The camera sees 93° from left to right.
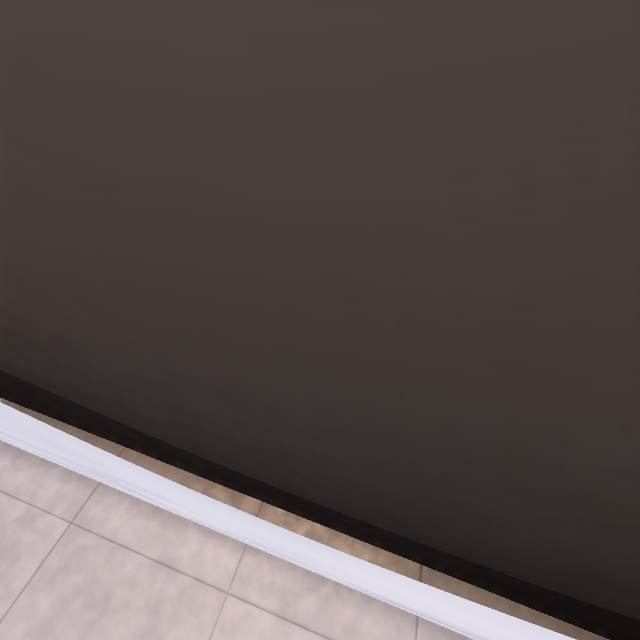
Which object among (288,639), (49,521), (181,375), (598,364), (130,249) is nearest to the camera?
(598,364)

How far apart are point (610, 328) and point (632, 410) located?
6.1 cm

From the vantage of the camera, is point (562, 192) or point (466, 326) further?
point (466, 326)

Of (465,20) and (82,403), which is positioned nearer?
(465,20)

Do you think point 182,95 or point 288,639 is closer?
point 182,95

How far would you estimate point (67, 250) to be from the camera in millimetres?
192

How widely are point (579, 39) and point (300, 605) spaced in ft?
3.263

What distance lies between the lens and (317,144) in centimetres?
9.7

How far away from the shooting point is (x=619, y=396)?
13.7cm

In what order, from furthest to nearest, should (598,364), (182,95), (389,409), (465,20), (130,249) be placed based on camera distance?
(389,409)
(130,249)
(598,364)
(182,95)
(465,20)

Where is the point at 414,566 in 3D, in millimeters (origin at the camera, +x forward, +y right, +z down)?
(780, 246, 642)

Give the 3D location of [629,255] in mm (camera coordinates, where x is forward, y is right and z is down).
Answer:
(93, 96, -20)

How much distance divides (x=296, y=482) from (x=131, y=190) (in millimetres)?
497

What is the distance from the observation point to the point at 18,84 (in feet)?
0.378

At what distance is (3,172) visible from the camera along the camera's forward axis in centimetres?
15.5

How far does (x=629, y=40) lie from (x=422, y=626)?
1034mm

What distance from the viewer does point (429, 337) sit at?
0.147 m

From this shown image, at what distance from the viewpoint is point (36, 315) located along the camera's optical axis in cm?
29.8

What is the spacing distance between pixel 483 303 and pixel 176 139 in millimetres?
135

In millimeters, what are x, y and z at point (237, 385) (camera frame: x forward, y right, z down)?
(270, -74, 59)

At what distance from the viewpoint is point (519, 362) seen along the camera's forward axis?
0.463ft

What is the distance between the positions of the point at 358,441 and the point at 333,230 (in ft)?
0.722

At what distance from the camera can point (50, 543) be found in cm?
75.2
